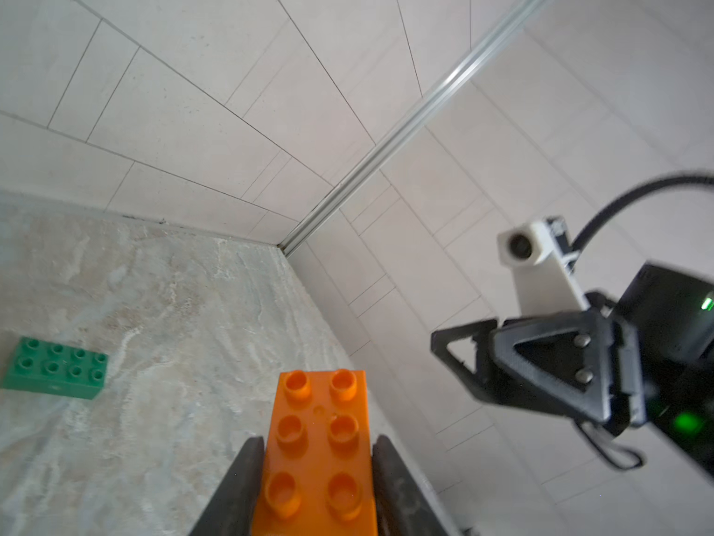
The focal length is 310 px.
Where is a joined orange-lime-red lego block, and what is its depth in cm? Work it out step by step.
Location: (317, 496)
Edge pixels: (266, 452), (370, 452)
Size in pixels = 370 - 266 = 104 px
Real size ~ 2.8 cm
Depth = focal length * real size / size in pixels = 310 * 2.8 / 104 = 8.3 cm
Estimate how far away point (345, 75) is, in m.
0.51
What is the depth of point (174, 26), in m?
0.32
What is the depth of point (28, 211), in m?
0.33
